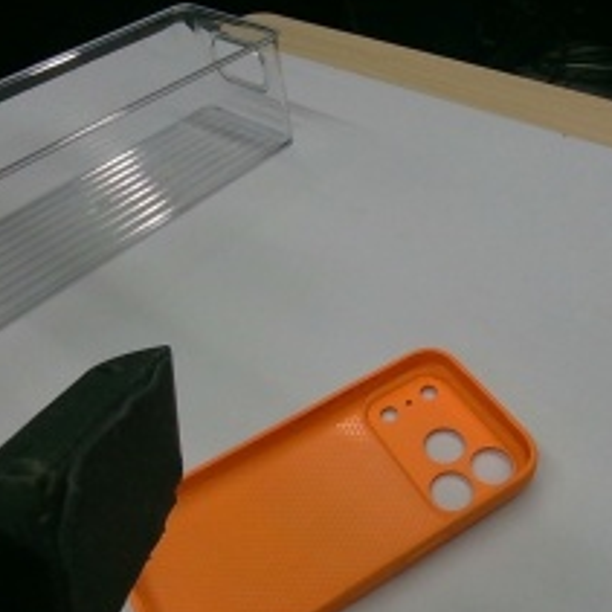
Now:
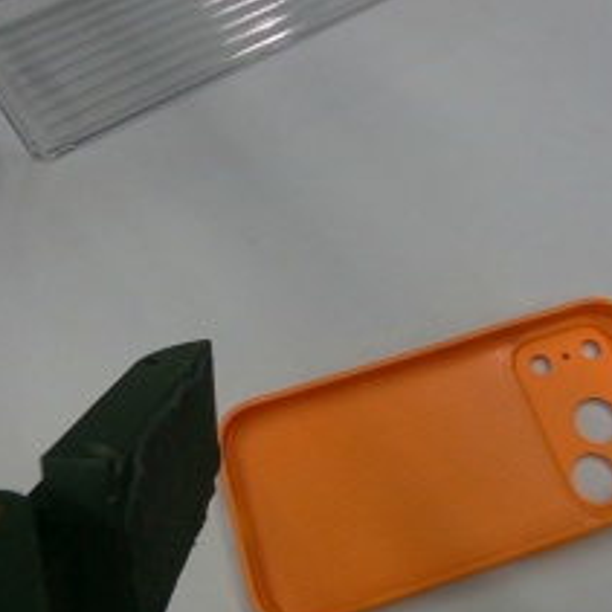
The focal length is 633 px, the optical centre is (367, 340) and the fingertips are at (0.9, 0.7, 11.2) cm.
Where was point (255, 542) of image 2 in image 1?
out of view
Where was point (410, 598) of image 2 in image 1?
out of view
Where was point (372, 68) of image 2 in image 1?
[233, 226]
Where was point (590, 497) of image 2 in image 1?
[451, 509]
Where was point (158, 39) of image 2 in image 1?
[48, 247]
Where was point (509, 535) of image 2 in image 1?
[382, 557]
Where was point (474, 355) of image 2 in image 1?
[331, 419]
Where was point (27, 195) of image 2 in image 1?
out of view
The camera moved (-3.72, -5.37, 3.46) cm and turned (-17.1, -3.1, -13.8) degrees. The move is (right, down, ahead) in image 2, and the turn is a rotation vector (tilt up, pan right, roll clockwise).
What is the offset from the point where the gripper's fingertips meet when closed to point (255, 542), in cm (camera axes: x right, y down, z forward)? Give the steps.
Same point in image 1: out of view, so can't triangulate
Depth by eye: about 20.1 cm
Right of the camera = (x - centre x) * depth / focal length = (255 - 367) * 20.1 / 633 = -3.6 cm
Down from the camera = (y - centre y) * depth / focal length = (542 - 340) * 20.1 / 633 = 6.4 cm
From the fingertips = (right, down, depth) - fingertips = (-3.6, 6.4, 20.1) - (0.9, 0.7, 11.2) = (-4.5, 5.7, 8.9) cm
Would the fingertips close on that exact spot? no
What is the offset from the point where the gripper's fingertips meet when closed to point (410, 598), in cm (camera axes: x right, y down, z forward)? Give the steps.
Same point in image 1: out of view, so can't triangulate
Depth by eye: about 19.5 cm
Right of the camera = (x - centre x) * depth / focal length = (410 - 367) * 19.5 / 633 = 1.3 cm
Down from the camera = (y - centre y) * depth / focal length = (598 - 340) * 19.5 / 633 = 7.9 cm
From the fingertips = (right, down, depth) - fingertips = (1.3, 7.9, 19.5) - (0.9, 0.7, 11.2) = (0.4, 7.2, 8.3) cm
Would the fingertips close on that exact spot? no
